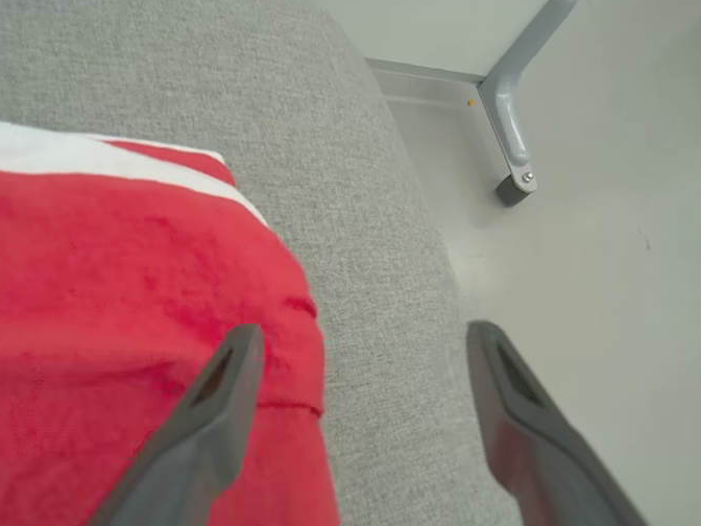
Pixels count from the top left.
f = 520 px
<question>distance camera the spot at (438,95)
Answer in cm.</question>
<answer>~81.3 centimetres</answer>
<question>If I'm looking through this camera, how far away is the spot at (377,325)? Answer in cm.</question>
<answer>~19.3 centimetres</answer>
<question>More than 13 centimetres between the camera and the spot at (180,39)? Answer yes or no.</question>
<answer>Yes</answer>
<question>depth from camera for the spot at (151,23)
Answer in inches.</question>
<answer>~8.1 inches</answer>
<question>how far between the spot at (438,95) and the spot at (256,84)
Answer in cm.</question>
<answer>~64.8 centimetres</answer>
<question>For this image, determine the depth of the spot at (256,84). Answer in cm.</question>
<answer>~21.7 centimetres</answer>
